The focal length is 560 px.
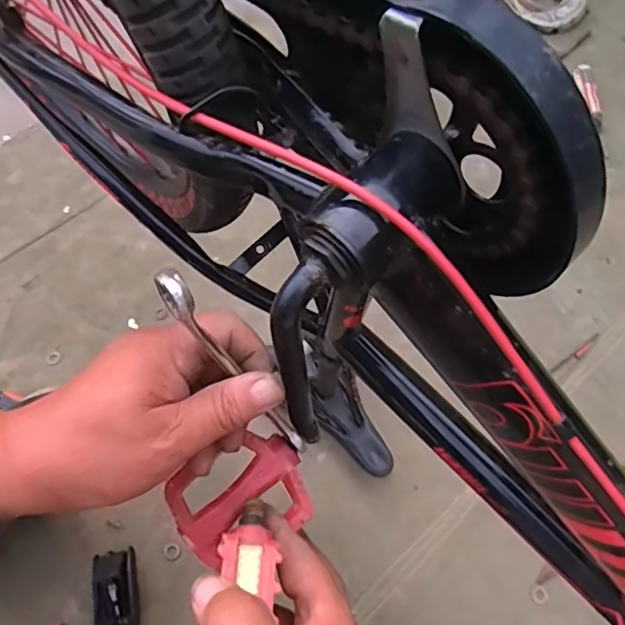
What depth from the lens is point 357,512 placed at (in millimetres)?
696

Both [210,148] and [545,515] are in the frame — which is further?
[545,515]

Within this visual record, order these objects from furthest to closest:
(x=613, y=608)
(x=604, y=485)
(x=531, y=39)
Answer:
(x=613, y=608)
(x=604, y=485)
(x=531, y=39)

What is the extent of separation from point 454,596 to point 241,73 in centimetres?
62.9

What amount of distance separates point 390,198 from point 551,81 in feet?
0.254

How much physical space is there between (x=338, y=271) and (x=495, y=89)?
0.324ft

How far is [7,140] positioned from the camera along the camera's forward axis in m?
0.934

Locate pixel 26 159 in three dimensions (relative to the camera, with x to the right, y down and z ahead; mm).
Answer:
(-465, -249, 906)

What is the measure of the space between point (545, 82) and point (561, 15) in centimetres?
99.6

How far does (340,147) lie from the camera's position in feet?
0.925

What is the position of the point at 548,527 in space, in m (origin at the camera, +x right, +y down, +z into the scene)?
(0.182, 0.166, 0.431)

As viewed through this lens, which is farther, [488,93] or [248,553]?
[248,553]

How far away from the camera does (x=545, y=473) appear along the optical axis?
1.004 feet

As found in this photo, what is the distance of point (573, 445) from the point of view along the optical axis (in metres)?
0.276

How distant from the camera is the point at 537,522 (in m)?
0.433

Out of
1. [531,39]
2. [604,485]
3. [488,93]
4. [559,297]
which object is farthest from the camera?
[559,297]

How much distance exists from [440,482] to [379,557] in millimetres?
120

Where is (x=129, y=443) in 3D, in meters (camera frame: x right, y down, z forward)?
(-0.083, 0.059, 0.251)

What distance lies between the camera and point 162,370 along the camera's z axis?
26.3cm

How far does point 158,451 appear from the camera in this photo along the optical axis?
255 millimetres

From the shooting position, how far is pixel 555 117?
0.666ft

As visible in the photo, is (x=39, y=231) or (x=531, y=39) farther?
(x=39, y=231)

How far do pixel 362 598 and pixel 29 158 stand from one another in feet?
2.688
